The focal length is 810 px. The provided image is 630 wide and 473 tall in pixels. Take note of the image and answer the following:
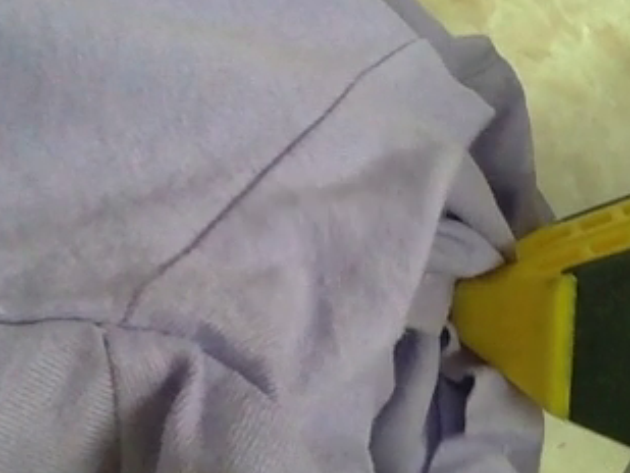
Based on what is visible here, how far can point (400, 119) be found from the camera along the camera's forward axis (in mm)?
160

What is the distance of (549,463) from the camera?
255 millimetres

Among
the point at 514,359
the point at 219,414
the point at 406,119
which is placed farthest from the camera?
the point at 514,359

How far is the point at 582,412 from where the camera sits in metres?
0.185

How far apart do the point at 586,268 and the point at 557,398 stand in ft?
0.102

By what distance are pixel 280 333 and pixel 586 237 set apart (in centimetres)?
10.3

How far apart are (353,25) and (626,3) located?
12.78 inches

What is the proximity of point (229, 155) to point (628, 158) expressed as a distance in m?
0.287

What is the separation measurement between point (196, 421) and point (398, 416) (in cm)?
7.2

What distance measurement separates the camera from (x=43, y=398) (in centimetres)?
9.3

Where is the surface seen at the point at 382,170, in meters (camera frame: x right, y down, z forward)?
(0.012, -0.012, 0.150)

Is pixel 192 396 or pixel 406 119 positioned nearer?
pixel 192 396

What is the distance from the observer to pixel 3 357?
3.71 inches

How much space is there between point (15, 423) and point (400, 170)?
0.088m

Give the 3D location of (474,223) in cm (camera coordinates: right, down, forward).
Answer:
(3.7, -0.3, 19.2)

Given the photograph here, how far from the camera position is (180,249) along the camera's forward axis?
11.8 cm

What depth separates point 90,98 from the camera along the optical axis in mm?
114

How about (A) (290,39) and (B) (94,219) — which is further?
(A) (290,39)

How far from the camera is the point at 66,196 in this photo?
0.361 feet

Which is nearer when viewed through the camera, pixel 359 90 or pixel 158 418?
pixel 158 418

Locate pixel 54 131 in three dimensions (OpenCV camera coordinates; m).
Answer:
(-0.036, -0.015, 0.110)

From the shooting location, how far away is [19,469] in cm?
8.9

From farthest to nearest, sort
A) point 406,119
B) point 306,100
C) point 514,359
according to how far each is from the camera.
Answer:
point 514,359 → point 406,119 → point 306,100
